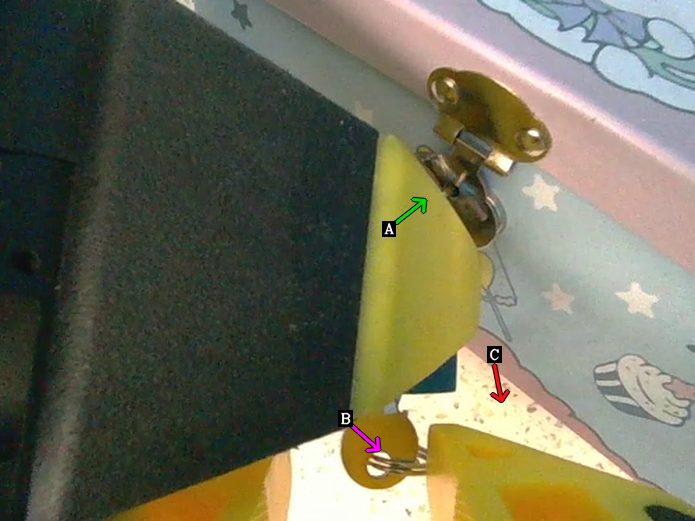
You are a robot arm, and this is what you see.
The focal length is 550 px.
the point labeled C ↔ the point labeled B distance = 105mm
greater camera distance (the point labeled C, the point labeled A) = the point labeled C
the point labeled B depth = 98mm
